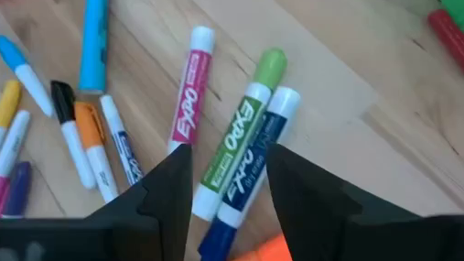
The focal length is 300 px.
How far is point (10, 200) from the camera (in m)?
0.209
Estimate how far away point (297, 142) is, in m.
0.199
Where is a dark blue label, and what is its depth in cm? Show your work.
Position in the image: (252, 165)
Opposite edges: (231, 206), (277, 114)
Apparent span = √((277 − 231)² + (206 − 114)²) = 103 px
Actual span ≈ 6.3 cm
Depth = focal length × actual span ÷ apparent span = 300 × 6.3 ÷ 103 = 18.3 cm
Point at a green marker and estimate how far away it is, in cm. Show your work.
Position in the image: (270, 69)
Opposite edges: (198, 216), (279, 49)
Apparent span = √((279 − 198)² + (216 − 49)²) = 186 px
Actual span ≈ 12.1 cm
Depth = focal length × actual span ÷ apparent span = 300 × 12.1 ÷ 186 = 19.5 cm
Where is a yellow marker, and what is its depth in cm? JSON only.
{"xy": [10, 97], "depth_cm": 23.1}
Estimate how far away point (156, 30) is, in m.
0.236
